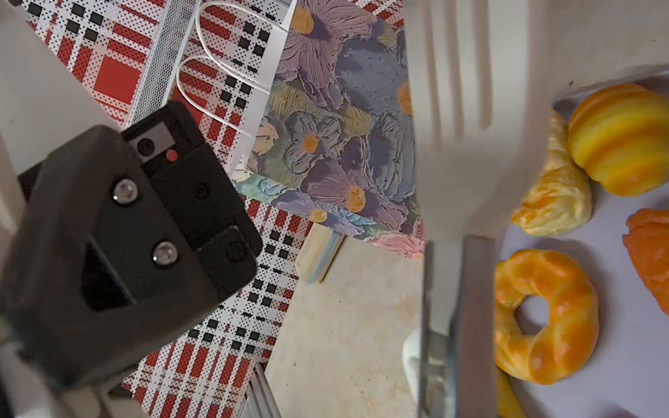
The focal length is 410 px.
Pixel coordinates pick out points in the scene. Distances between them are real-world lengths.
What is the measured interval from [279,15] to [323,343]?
618 millimetres

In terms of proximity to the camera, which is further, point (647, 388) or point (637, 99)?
point (637, 99)

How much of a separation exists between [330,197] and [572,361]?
22.7cm

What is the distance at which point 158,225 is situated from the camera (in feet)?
0.391

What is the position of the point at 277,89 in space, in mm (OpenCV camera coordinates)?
(-58, -111, 395)

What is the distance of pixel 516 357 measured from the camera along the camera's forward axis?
1.207 ft

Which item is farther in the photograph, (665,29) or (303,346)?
(303,346)

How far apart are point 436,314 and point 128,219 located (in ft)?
0.290

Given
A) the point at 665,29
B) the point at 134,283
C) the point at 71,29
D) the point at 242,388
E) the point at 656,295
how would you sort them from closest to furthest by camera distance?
the point at 134,283 → the point at 656,295 → the point at 665,29 → the point at 71,29 → the point at 242,388

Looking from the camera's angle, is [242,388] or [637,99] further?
[242,388]

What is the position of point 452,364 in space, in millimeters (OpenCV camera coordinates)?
(21, 27, 81)

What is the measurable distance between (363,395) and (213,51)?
0.648m

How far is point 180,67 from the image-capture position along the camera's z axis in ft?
2.495

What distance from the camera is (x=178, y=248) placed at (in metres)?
0.122

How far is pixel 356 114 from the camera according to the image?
43.1 centimetres

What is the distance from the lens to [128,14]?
0.717 meters

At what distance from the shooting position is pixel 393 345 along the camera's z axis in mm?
551

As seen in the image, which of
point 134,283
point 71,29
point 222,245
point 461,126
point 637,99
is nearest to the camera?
point 461,126

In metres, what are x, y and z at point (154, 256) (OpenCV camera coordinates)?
(-0.055, 0.014, 0.117)

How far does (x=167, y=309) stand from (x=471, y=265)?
7.3cm

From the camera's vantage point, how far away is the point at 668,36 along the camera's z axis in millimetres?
378

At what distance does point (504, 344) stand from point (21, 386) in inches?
15.09

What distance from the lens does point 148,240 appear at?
4.62 inches
